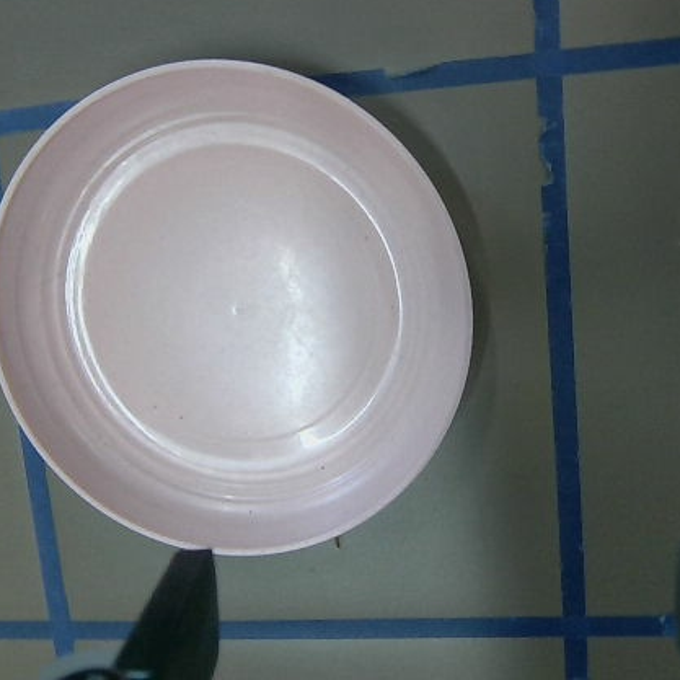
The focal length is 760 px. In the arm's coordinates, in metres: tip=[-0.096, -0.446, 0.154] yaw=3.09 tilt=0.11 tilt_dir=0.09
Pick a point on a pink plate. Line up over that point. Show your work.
Pink plate: pixel (227, 281)
Where the gripper would land: (457, 386)
Gap right in the picture ≈ -0.098 m
Gap up in the picture ≈ 0.043 m
Picture right, in the arm's axes = (cos(yaw), sin(yaw)) = (cos(3.09), sin(3.09)) = (-0.999, 0.052)
Picture up, in the arm's axes = (-sin(yaw), cos(yaw)) = (-0.052, -0.999)
Move = gap right × picture right + gap up × picture up = -0.098 × (-0.999, 0.052) + 0.043 × (-0.052, -0.999) = (0.096, -0.048) m
Goal = tip + move = (-0.096, -0.446) + (0.096, -0.048) = (0.000, -0.494) m
Length of the move = √(0.096² + (-0.048)²) = 0.107 m
Already lined up (within 0.02 m)? 0.107 ≥ 0.02, so no
